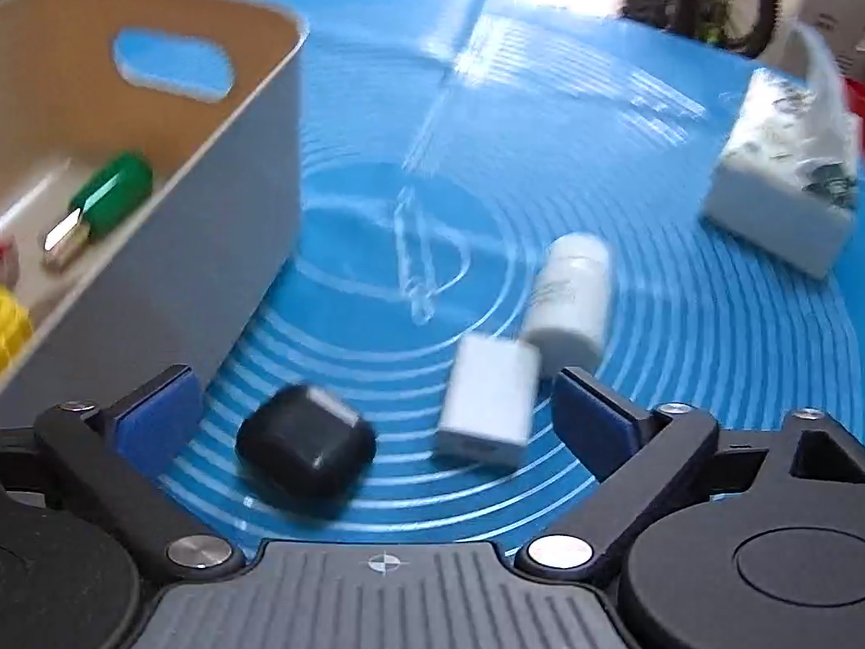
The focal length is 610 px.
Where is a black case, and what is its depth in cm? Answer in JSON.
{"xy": [305, 449], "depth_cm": 22.2}
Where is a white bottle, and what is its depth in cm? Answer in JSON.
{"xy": [571, 302], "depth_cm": 25.5}
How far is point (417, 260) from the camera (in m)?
0.319
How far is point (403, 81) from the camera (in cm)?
43.7
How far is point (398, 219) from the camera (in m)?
0.339
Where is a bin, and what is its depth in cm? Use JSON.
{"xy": [256, 167], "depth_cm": 23.0}
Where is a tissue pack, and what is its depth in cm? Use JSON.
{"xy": [788, 183], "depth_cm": 29.3}
